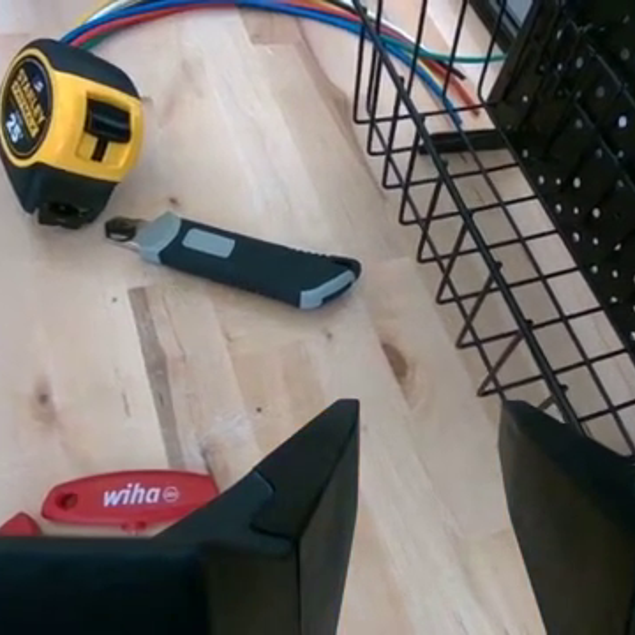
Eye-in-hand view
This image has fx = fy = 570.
For the TCP to aim directly at the tape measure, the required in-plane correction is 17 centimeters left and 5 centimeters up.
Compared with the fingertips, the black-handled knife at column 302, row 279 sits off to the side by 5 centimeters left.
The remaining forward travel before the fingers are even with the tape measure is 21 centimeters.
